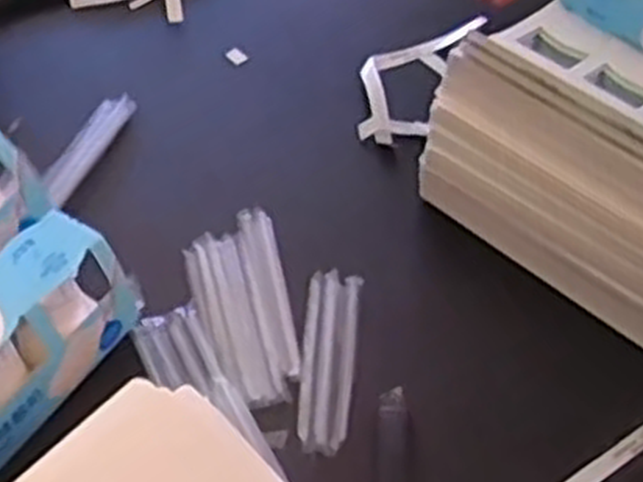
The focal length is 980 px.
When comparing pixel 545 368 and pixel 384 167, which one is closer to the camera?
pixel 545 368

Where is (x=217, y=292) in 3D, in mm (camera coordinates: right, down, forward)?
(-78, 40, 743)

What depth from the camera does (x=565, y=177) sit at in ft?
2.341

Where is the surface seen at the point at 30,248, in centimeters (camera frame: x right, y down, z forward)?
(-19.1, 0.6, 65.0)

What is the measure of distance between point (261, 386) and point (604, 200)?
0.279m

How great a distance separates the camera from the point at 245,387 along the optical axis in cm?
69.6

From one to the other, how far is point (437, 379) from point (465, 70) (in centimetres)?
23.2

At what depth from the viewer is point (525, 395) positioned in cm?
72.0

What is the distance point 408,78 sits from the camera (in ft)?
2.995

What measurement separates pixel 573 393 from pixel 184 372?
0.288m

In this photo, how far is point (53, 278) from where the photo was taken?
64.1cm

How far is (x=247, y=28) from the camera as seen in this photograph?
93.2cm

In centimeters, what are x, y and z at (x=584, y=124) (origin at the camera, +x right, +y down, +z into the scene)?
(18.7, -8.2, 69.9)

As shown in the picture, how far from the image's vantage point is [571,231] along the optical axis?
0.726 meters

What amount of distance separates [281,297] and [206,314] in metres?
0.058

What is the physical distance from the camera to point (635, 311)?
0.722 m

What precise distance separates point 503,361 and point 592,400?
71 mm

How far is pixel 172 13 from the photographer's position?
93.6cm

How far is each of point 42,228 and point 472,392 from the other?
1.067ft
